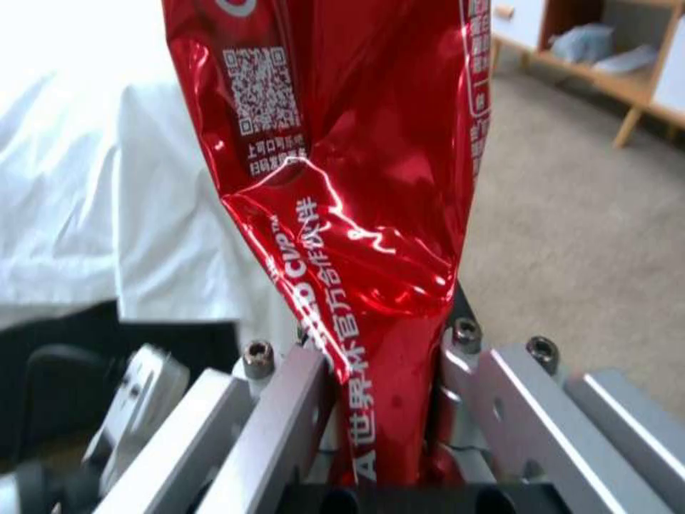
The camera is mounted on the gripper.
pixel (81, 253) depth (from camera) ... 33 centimetres
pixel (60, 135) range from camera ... 31 centimetres
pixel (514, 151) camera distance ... 131 centimetres
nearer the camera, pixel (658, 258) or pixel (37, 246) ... pixel (37, 246)
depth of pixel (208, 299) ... 42 centimetres
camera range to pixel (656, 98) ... 107 centimetres
